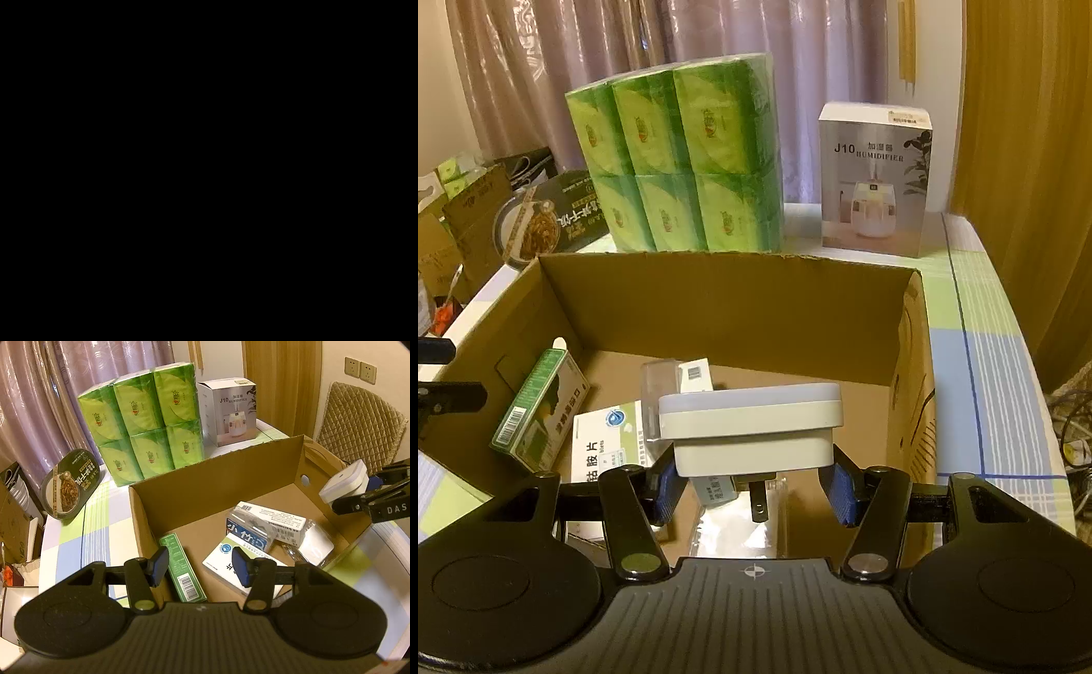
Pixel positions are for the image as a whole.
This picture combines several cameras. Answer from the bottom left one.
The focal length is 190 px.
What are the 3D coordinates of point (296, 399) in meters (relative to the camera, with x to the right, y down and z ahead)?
(0.439, -0.498, 0.721)

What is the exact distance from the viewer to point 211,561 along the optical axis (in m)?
0.28

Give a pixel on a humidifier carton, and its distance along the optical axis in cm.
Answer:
(230,410), 47.2 cm

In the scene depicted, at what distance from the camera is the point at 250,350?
1.606 ft

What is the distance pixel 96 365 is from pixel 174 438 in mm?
1070

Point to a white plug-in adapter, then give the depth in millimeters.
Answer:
(344, 484), 164 millimeters

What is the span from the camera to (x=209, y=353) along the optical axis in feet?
2.17

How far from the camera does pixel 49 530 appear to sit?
1.236 feet

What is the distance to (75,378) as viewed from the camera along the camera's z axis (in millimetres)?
804

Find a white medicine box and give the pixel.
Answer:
(230, 566)

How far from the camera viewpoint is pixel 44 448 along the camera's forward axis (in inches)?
36.65

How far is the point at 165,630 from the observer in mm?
48

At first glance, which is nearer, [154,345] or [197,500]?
[197,500]

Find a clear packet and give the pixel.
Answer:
(314,545)

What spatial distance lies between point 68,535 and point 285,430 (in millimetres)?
945

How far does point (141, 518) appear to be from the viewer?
232 millimetres

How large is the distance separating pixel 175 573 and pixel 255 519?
0.14 metres

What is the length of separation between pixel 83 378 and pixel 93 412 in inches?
39.00

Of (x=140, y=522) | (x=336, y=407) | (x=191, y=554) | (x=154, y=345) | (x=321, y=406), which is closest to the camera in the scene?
(x=140, y=522)

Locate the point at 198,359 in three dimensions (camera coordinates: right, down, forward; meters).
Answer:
(-0.018, -0.720, 0.743)

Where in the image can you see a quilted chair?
(359, 425)

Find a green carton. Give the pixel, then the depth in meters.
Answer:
(183, 566), 0.246 meters

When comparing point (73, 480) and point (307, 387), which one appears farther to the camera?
point (307, 387)
